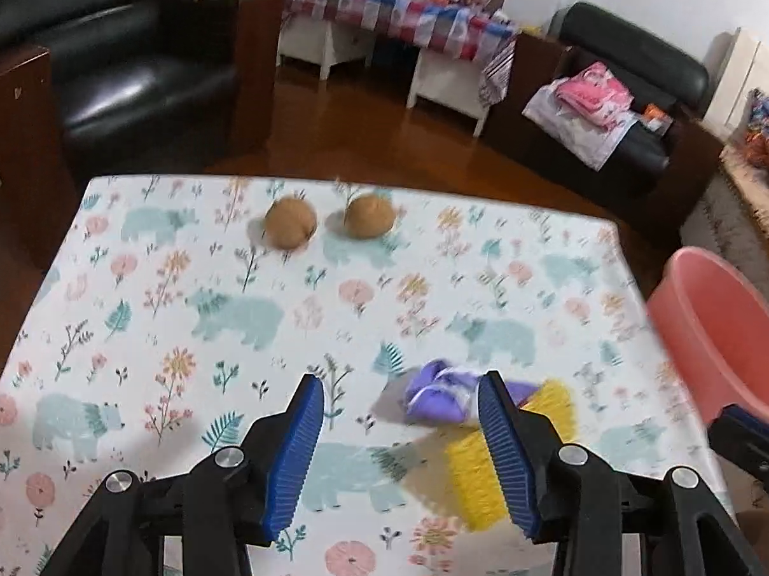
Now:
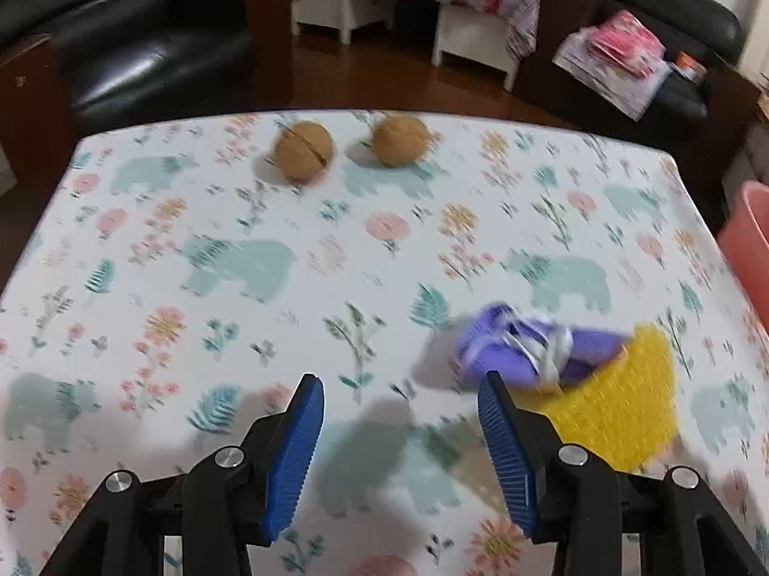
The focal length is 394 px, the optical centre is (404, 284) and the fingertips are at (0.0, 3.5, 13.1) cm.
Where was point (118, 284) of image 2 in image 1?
[135, 324]
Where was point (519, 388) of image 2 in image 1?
[451, 424]
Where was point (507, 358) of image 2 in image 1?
[442, 401]
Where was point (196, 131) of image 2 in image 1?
[196, 190]
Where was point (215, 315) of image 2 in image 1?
[221, 357]
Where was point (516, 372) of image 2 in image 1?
[449, 411]
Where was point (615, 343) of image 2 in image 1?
[527, 393]
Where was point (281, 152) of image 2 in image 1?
[272, 221]
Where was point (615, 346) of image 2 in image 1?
[526, 396]
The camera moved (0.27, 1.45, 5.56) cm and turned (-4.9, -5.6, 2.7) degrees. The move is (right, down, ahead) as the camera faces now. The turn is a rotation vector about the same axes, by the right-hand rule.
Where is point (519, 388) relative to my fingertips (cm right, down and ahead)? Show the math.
Same point in image 1: (451, 424)
Lens distortion: too large to triangulate
Depth ~ 15.2 cm
Right of the camera ~ 4.7 cm
Down from the camera ~ 4.3 cm
From the fingertips = (right, down, depth) - fingertips = (4.7, 4.3, 15.2) - (0.0, 3.5, 13.1) = (4.7, 0.8, 2.1) cm
Is that point where the fingertips would close? no
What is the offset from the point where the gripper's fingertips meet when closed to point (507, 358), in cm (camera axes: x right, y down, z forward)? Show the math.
Same point in image 1: (442, 401)
Lens distortion: small
Corrected for the turn = (442, 401) rotated by (4.9, 5.6, -2.7) degrees = (485, 364)
Shift in x = 485 - 507 = -22 px
Pixels from centre = 485 - 404 = 81 px
Depth = (focal length * move right - pixels from centre * move ahead) / shift = (394 * 0.27 - 81 * 5.56) / (-22) = (106.38 - 450.36) / (-22) = -343.98 / (-22) = 15.6 cm
Right of the camera = (x - centre x) * depth / focal length = (507 - 404) * 15.6 / 394 = 4.1 cm
Down from the camera = (y - centre y) * depth / focal length = (358 - 284) * 15.6 / 394 = 2.9 cm
From the fingertips = (right, down, depth) - fingertips = (4.1, 2.9, 15.6) - (0.0, 3.5, 13.1) = (4.1, -0.6, 2.5) cm
Is that point where the fingertips would close? no
